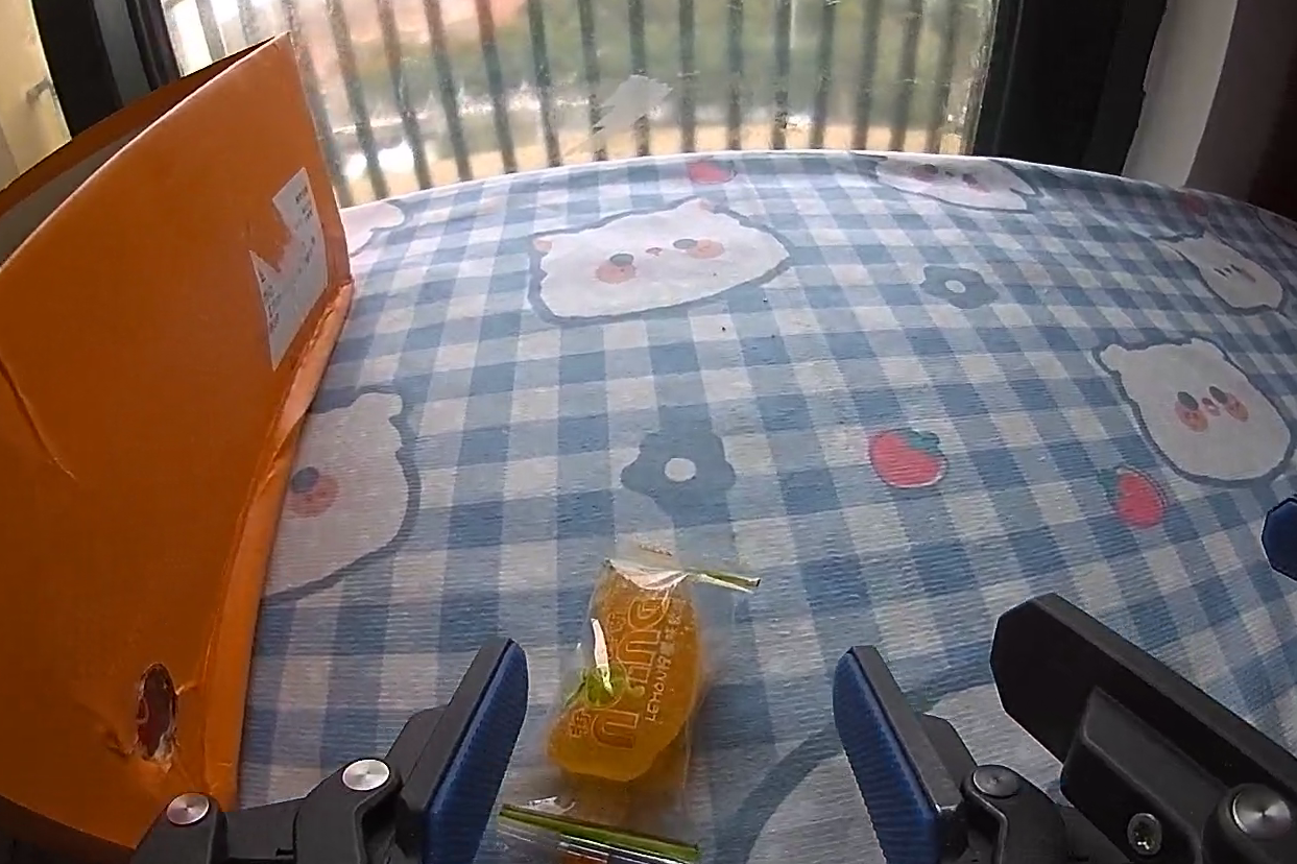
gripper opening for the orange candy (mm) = 22
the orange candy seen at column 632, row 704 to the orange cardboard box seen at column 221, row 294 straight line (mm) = 143
